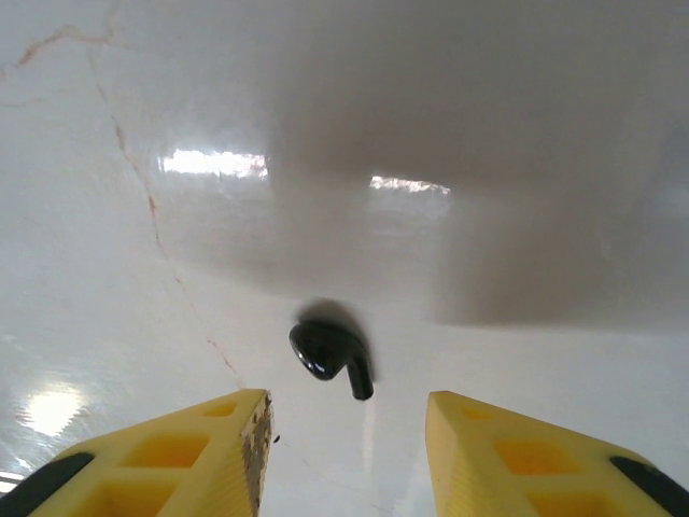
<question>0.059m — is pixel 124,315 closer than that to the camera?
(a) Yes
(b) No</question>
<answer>b</answer>
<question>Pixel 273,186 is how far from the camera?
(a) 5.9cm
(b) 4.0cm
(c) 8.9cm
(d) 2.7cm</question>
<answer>c</answer>
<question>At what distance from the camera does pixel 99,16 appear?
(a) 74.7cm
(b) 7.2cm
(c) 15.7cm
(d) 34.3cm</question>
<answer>b</answer>
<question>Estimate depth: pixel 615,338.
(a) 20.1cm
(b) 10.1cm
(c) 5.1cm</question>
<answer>b</answer>
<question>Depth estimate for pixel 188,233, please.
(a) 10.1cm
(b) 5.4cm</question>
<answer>a</answer>
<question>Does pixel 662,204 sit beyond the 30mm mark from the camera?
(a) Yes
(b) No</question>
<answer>a</answer>
